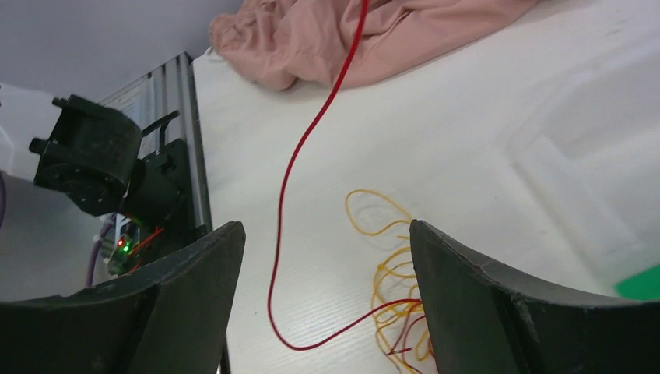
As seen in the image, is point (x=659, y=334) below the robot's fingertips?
yes

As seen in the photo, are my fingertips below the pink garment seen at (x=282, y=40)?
yes

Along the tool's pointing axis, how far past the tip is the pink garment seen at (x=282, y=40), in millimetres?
324mm

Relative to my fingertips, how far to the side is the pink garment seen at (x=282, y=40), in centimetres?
left 5.5cm

